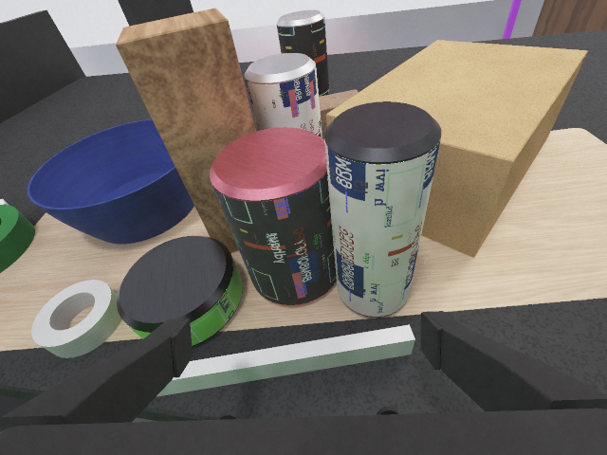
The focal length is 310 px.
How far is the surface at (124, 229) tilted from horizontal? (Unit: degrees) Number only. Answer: 70
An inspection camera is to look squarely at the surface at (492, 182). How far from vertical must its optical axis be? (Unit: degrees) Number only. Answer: 90
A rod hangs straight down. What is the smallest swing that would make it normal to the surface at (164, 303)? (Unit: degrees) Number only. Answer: 0
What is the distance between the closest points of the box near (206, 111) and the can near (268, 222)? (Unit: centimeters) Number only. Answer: 0.5
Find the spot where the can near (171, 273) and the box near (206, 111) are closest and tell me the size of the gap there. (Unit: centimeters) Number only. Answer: 0.3
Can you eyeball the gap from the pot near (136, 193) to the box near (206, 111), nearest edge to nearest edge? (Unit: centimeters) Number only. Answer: 1.7
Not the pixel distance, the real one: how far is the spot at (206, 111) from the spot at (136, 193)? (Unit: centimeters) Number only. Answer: 10.8
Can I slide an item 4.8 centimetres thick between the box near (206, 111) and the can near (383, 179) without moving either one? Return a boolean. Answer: True
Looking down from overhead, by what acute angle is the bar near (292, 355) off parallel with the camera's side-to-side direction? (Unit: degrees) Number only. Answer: 6
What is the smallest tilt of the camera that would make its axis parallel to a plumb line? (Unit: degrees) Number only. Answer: 46
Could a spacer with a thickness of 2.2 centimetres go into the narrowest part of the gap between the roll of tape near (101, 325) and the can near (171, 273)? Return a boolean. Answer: False
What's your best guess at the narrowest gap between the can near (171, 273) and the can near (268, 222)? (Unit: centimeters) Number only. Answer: 0.8
